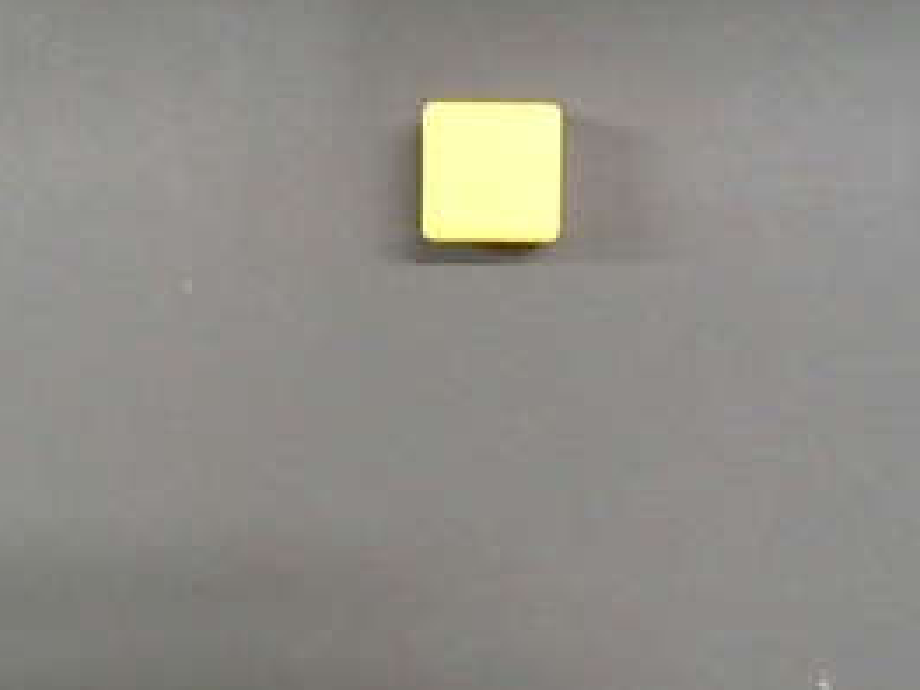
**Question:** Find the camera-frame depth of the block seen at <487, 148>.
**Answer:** 496 millimetres

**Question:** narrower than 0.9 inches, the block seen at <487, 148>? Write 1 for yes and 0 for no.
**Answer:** 0

